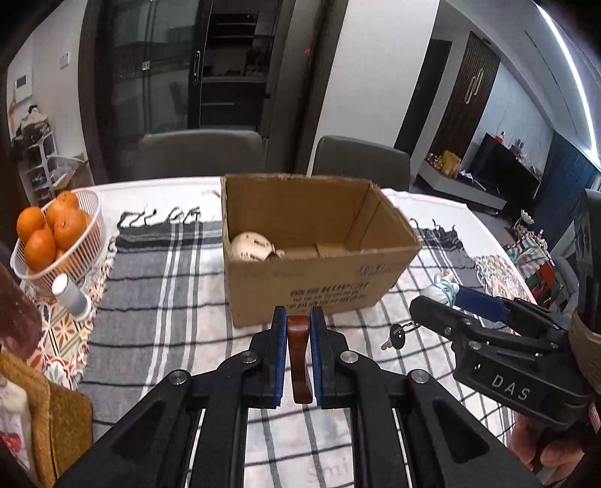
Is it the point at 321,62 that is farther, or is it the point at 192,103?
the point at 192,103

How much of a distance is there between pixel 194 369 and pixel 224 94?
10.643ft

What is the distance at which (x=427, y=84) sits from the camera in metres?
2.03

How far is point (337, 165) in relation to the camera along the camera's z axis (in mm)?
667

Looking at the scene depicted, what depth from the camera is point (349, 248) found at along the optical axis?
1.419 ft

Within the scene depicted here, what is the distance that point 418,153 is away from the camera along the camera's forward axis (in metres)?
2.48

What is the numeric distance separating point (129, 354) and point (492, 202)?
13.158 ft

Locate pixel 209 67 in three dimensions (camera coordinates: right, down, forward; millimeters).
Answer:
(-1243, -2650, 2259)

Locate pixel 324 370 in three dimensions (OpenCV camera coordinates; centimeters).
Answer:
(0.9, 3.9, 7.1)

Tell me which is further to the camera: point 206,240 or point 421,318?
point 206,240

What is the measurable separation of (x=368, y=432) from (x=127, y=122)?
5.737 feet

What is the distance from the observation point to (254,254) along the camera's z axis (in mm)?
332

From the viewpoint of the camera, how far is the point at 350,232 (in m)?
0.42

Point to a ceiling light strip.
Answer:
(575, 75)

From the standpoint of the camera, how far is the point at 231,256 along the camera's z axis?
7.76 inches

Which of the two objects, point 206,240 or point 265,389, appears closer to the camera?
point 265,389

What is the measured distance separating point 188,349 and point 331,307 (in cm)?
20.8

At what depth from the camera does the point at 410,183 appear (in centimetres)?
266.3
